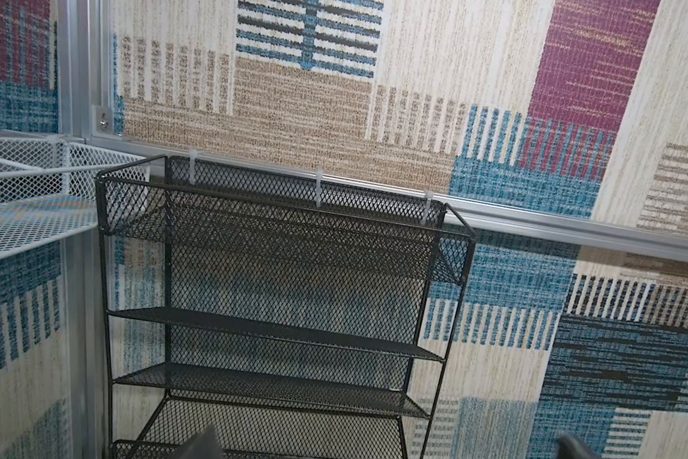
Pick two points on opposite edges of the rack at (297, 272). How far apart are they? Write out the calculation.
Actual span ~ 35.4 cm
Edges: (106, 312), (421, 335)
Span in the image = sqrt((421 - 106)**2 + (335 - 312)**2) = 316 px
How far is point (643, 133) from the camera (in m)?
0.503
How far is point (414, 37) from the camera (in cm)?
43.7
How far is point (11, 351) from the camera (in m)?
0.367
